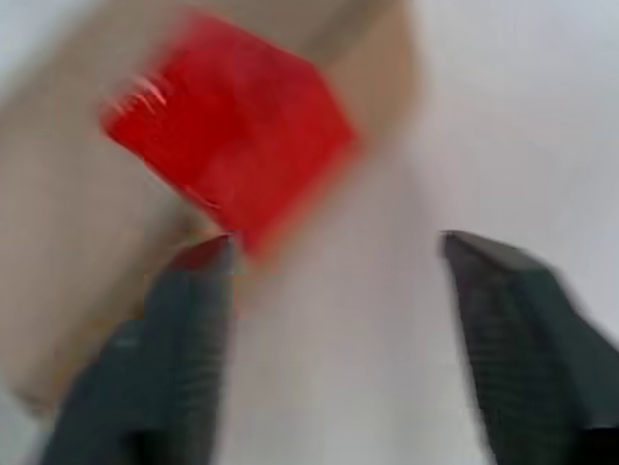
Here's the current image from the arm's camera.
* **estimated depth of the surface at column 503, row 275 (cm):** 7
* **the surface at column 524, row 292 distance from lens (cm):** 7
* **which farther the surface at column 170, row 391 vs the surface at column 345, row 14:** surface at column 345, row 14
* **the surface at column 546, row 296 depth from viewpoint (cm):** 7
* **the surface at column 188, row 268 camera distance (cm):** 8
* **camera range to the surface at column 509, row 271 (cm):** 7
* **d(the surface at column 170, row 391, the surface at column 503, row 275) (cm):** 5
